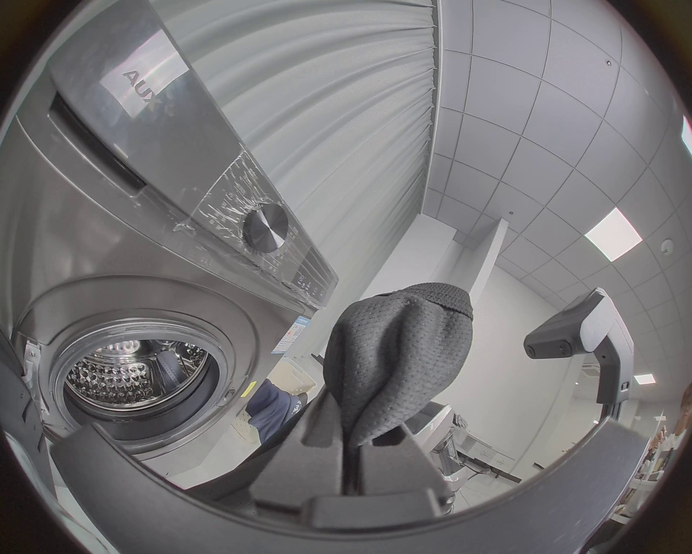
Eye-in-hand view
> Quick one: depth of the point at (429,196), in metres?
2.566m from the camera.
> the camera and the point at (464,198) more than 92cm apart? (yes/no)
yes
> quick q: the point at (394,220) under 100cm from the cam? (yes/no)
no
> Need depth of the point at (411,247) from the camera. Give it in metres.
Roughly 2.783m.
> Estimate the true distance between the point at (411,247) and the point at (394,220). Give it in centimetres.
The distance is about 83.1cm.
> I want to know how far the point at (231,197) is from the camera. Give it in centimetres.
I'd estimate 16.0cm.
